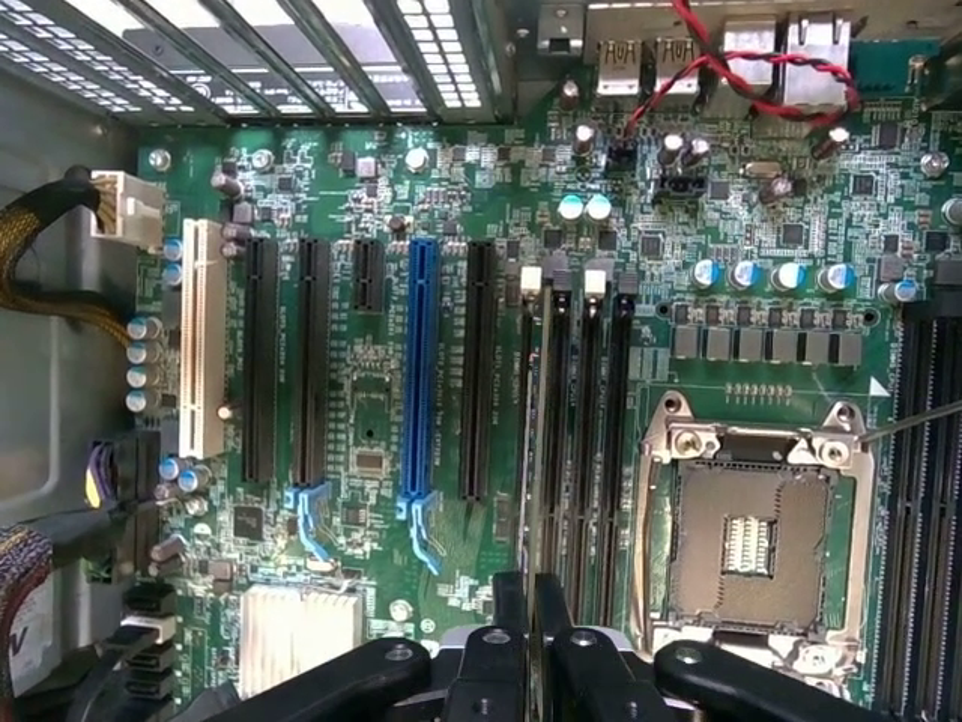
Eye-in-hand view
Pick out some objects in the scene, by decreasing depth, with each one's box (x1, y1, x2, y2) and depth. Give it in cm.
- black expansion slot: [242, 239, 278, 483], 21.5 cm
- green motherboard: [138, 44, 962, 704], 21.5 cm
- white expansion slot: [179, 220, 227, 459], 21.3 cm
- white power connector: [90, 170, 167, 250], 21.2 cm
- black memory slot: [293, 239, 331, 487], 20.9 cm
- black memory slot: [541, 290, 571, 573], 20.9 cm
- black expansion slot: [352, 239, 385, 313], 20.8 cm
- blue expansion slot: [397, 238, 440, 575], 20.7 cm
- black memory slot: [460, 241, 498, 501], 20.5 cm
- black memory slot: [516, 299, 537, 499], 20.4 cm
- black memory slot: [595, 293, 634, 626], 20.4 cm
- black memory slot: [565, 298, 604, 618], 20.4 cm
- black expansion slot: [876, 304, 962, 720], 19.6 cm
- black memory slot: [876, 320, 936, 716], 19.4 cm
- black cable bundle: [0, 177, 128, 344], 16.2 cm

